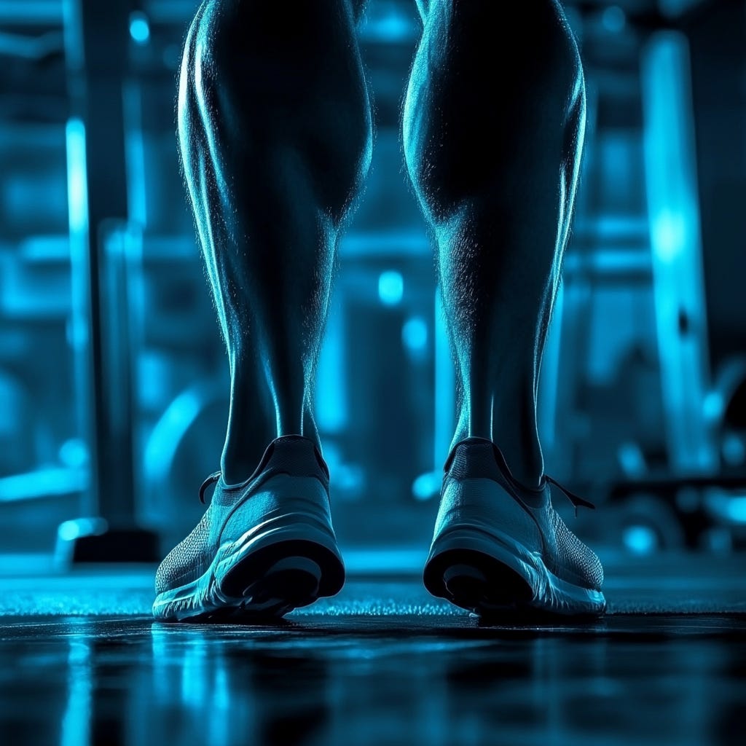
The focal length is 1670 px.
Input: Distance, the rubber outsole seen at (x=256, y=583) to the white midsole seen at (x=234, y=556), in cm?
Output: 2.5 cm
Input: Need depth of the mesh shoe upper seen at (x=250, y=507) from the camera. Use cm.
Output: 110.2 cm
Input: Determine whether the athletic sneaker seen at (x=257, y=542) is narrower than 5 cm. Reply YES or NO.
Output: NO
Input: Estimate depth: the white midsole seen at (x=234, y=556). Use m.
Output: 1.067 m
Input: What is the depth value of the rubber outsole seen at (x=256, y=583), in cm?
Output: 105.7 cm
